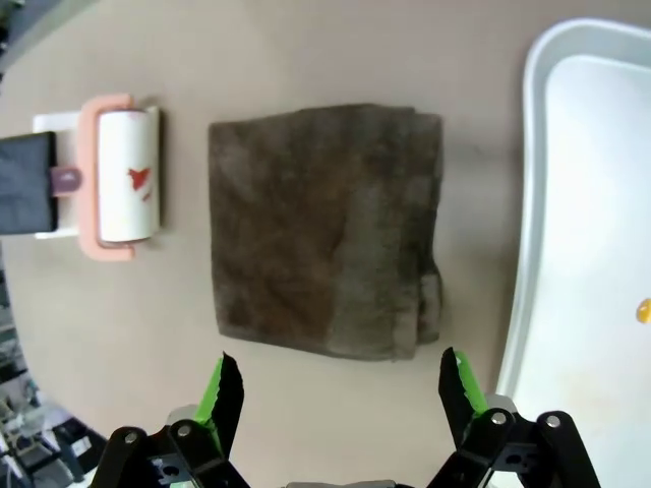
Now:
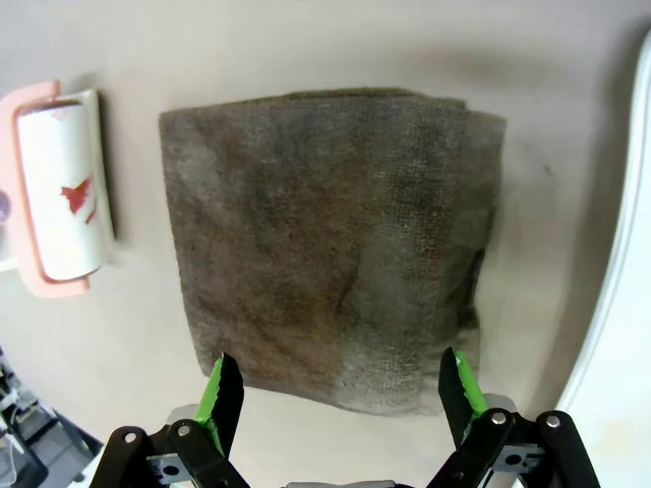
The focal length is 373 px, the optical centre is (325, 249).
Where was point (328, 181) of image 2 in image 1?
[323, 166]
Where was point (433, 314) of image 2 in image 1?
[398, 259]
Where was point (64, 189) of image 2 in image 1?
[130, 170]
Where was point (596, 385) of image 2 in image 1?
[551, 335]
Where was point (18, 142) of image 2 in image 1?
[97, 134]
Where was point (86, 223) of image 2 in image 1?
[143, 200]
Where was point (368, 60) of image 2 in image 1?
[352, 86]
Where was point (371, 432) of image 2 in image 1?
[358, 391]
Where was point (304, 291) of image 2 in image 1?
[305, 249]
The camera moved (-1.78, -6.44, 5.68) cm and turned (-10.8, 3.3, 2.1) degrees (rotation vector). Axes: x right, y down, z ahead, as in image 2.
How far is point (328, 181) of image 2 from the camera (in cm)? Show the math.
Match in image 1: (323, 166)
Lens distortion: small
Corrected for the turn = (323, 166) rotated by (10.8, -3.3, -2.1) degrees = (296, 88)
Shift in y = 88 - 181 = -93 px
Pixels from centre = 88 - 249 = -161 px
Depth = (focal length · move down - pixels from centre · move ahead) / shift = (373 · (-6.44) - (-161) · 5.68) / (-93) = (-2402.12 - (-914.48)) / (-93) = -1487.64 / (-93) = 16.0 cm
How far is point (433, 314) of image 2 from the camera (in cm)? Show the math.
Match in image 1: (398, 259)
Lens distortion: small
Corrected for the turn = (398, 259) rotated by (10.8, -3.3, -2.1) degrees = (376, 186)
Shift in y = 186 - 314 = -128 px
Pixels from centre = 186 - 249 = -63 px
Depth = (focal length · move down - pixels from centre · move ahead) / shift = (373 · (-6.44) - (-63) · 5.68) / (-128) = (-2402.12 - (-357.84)) / (-128) = -2044.28 / (-128) = 16.0 cm
